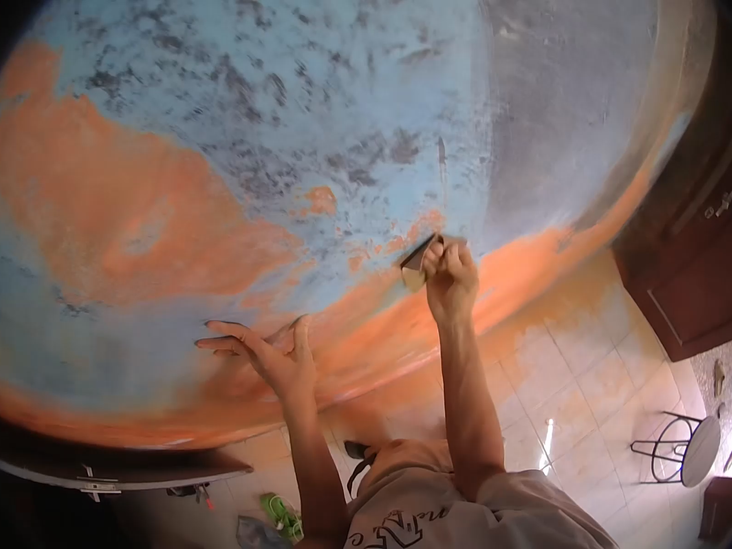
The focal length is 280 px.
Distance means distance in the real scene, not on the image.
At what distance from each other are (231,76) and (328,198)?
0.127 meters

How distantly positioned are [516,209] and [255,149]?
35.2 centimetres

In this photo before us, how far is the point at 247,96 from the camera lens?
0.127 m

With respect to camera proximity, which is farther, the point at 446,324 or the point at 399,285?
the point at 399,285

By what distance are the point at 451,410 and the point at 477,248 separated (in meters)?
0.243

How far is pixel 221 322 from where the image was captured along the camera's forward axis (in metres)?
0.293

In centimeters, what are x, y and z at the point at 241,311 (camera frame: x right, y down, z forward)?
(-14.3, 4.2, 29.9)

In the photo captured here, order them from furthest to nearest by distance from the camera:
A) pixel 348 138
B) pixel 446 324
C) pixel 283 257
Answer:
pixel 446 324 > pixel 283 257 > pixel 348 138

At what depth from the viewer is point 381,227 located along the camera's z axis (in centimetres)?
28.2

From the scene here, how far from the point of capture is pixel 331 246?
273mm

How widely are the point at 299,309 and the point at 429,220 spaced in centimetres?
19.3

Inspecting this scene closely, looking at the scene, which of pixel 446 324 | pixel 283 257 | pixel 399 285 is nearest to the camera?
pixel 283 257

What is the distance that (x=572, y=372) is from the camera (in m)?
1.012

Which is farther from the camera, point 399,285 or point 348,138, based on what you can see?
point 399,285

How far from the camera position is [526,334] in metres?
1.136

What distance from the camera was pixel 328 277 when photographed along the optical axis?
317 mm

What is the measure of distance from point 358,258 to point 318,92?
193 millimetres

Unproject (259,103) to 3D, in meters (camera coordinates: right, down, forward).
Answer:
(-0.064, -0.100, 0.134)

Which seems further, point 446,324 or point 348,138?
point 446,324

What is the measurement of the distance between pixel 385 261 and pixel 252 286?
6.10 inches

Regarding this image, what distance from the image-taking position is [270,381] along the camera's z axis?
12.14 inches

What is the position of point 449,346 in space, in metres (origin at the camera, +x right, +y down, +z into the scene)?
(0.113, 0.099, 0.365)

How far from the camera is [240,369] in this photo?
0.429m
